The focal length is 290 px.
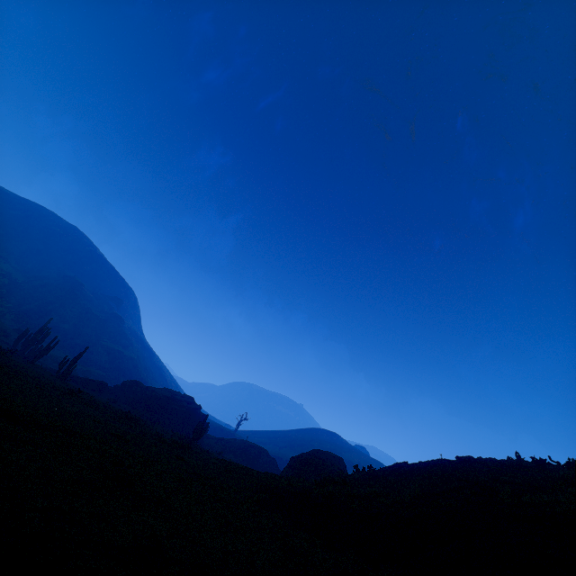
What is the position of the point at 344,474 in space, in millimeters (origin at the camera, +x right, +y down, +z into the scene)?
(3189, 10588, 16328)

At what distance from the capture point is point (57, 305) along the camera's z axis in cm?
7031

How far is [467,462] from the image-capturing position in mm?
12688

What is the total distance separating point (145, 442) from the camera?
40.2 ft

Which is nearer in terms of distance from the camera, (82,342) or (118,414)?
(118,414)

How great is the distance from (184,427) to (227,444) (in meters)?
11.4

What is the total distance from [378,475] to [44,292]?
8796 cm

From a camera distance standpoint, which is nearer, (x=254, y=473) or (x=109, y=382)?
(x=254, y=473)

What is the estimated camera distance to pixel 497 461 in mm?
13008

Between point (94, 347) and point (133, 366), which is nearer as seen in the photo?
point (94, 347)

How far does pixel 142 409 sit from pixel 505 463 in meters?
38.4

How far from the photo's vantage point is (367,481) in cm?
1273

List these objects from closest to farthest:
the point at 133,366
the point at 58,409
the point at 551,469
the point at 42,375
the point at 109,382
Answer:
the point at 58,409, the point at 551,469, the point at 42,375, the point at 109,382, the point at 133,366

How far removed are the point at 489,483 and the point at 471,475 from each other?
118cm

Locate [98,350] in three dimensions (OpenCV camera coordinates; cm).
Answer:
(-4465, 1474, 6788)

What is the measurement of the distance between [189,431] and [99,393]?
40.7ft

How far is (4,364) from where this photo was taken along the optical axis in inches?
643

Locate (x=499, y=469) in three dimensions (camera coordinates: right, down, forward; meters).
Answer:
(8.32, 7.15, 11.35)

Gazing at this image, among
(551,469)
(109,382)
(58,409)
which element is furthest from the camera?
(109,382)

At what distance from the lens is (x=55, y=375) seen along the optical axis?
1241 inches

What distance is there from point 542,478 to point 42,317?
84.0 meters

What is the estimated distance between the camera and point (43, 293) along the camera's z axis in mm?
71188

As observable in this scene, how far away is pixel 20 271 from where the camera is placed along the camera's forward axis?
7581 centimetres
